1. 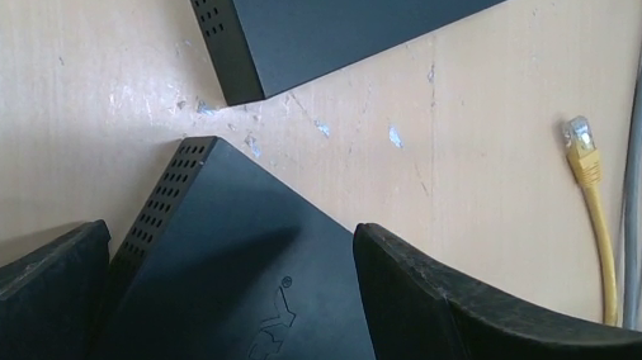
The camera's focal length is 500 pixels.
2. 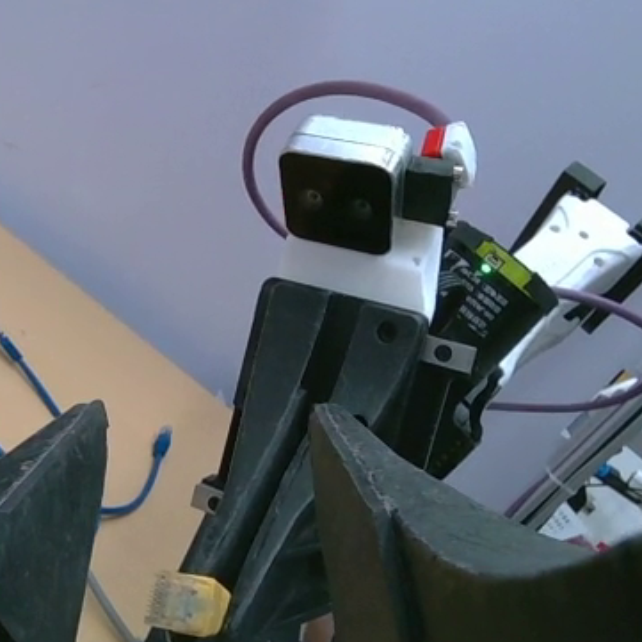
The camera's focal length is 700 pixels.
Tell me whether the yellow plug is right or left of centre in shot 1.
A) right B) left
A
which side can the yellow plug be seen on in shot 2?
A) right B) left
B
